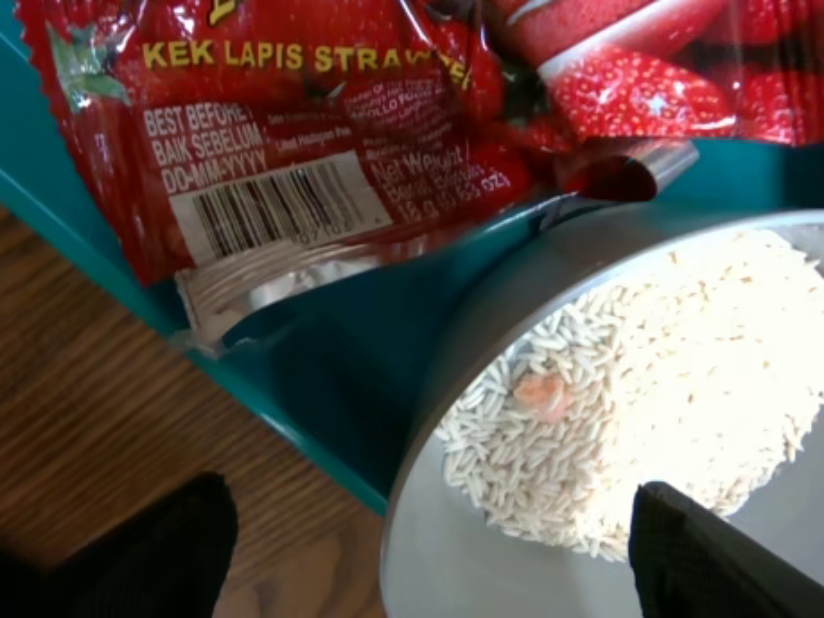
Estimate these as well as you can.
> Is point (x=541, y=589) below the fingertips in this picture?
yes
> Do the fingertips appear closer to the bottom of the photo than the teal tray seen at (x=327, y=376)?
yes
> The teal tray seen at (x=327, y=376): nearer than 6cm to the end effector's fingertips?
yes
